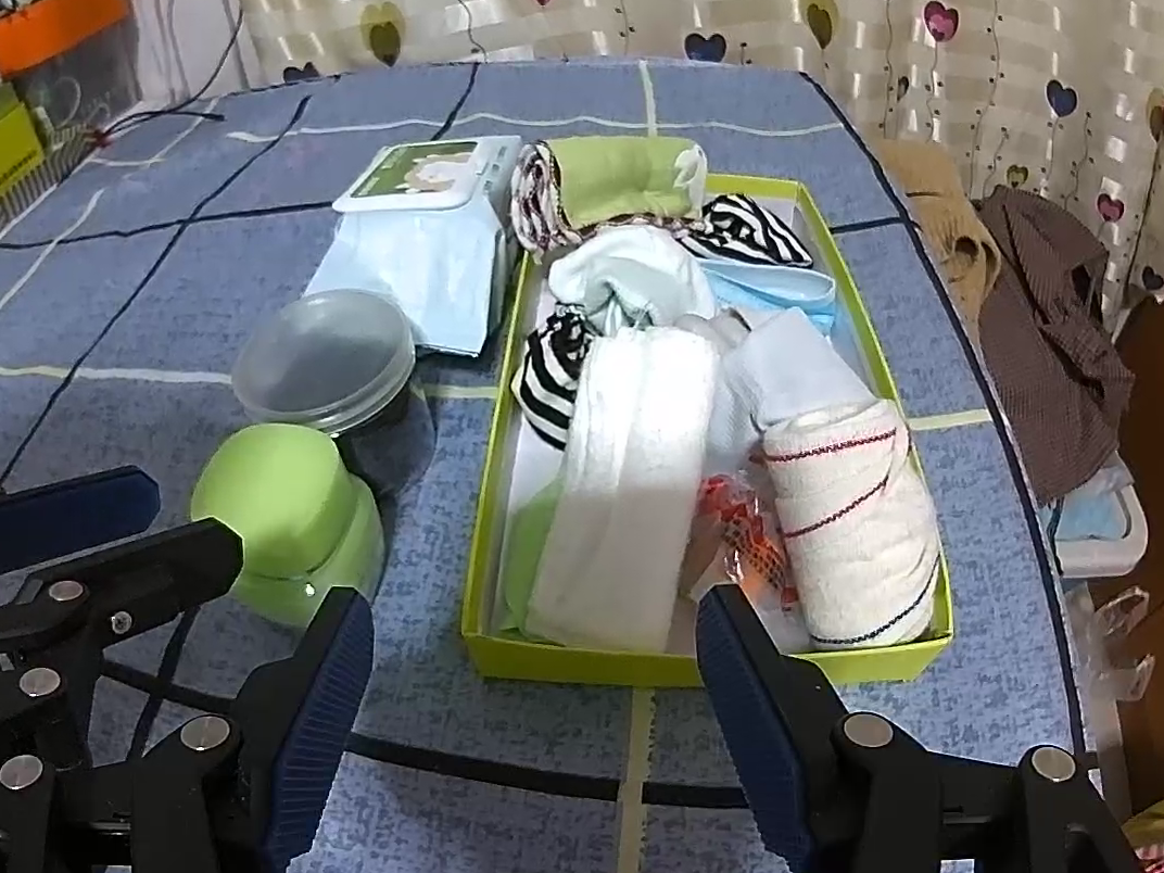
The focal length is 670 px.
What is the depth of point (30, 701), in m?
0.071
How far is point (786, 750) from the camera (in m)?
0.075
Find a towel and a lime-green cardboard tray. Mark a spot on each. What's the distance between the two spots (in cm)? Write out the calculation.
Towel: at (637, 440), depth ~ 20.5 cm
Lime-green cardboard tray: at (498, 656), depth ~ 19.5 cm
Gap in the image plane ~ 7.8 cm
Depth gap = 20.5 - 19.5 = 1.0 cm
Total distance = sqrt(gap in the image plane**2 + depth gap**2) = sqrt(7.8**2 + 1.0**2) = 7.9 cm
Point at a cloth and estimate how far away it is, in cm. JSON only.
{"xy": [1053, 362], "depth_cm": 57.5}
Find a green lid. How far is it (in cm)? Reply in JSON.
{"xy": [275, 484], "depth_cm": 19.5}
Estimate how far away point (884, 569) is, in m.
0.170
